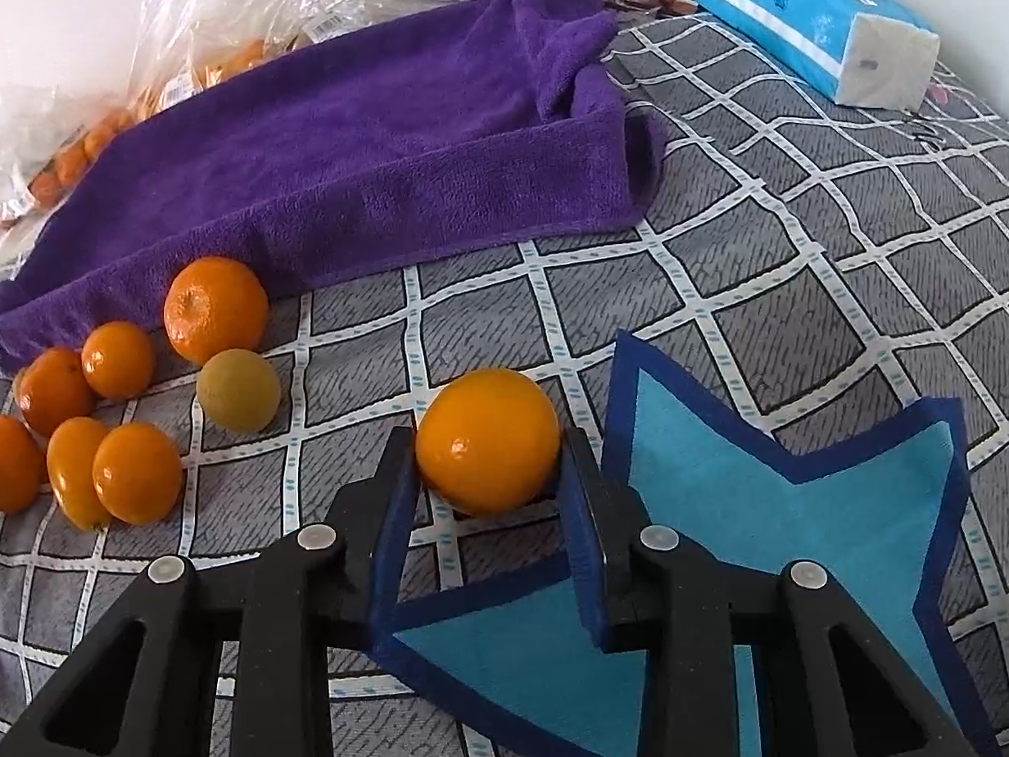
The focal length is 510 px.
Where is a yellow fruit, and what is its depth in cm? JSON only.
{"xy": [239, 391], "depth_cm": 13.9}
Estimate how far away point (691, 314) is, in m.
0.140
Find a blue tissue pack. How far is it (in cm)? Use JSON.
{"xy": [826, 24], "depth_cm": 17.4}
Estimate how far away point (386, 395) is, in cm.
14.5
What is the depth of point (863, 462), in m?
0.097
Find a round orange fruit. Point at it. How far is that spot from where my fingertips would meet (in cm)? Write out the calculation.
Where the fingertips would meet: pixel (492, 454), depth ≈ 12.9 cm
Round orange fruit: pixel (489, 435), depth ≈ 10.1 cm
Forward = object depth − fingertip depth = 10.1 − 12.9 = -2.8 cm
Right of the fingertips ≈ -0.1 cm
Down from the fingertips ≈ -1.2 cm
Distance = √(forward² + right² + down²) = √((-2.8)² + (-0.1)² + (-1.2)²) = 3.0 cm
